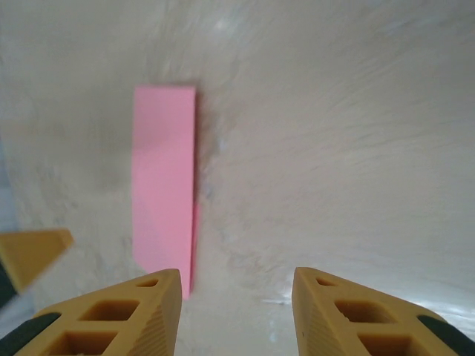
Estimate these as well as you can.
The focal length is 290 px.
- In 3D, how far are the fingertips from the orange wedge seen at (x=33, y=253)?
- around 15.8 centimeters
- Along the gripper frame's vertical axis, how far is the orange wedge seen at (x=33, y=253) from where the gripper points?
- down 5.4 centimeters
